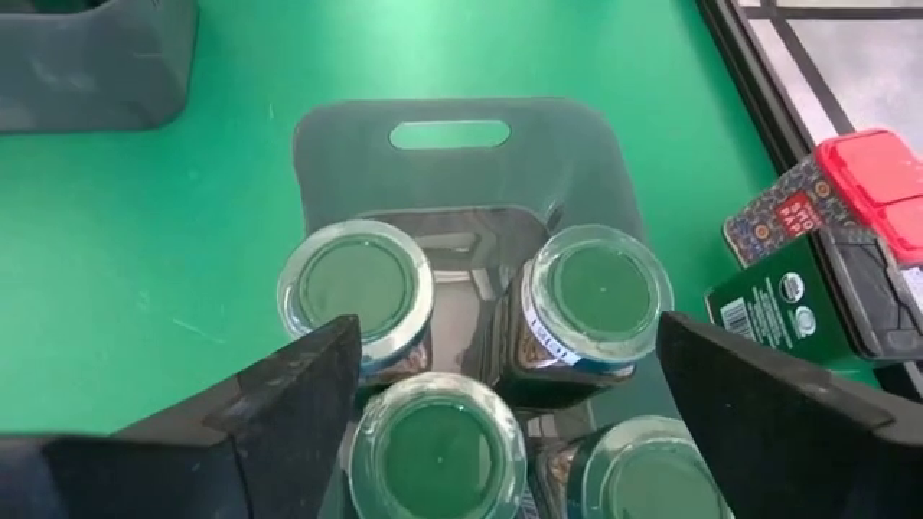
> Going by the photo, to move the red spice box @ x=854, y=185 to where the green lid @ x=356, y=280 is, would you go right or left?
left
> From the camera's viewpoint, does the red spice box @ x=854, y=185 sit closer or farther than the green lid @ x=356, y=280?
farther
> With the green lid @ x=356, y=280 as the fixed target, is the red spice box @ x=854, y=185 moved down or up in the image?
down
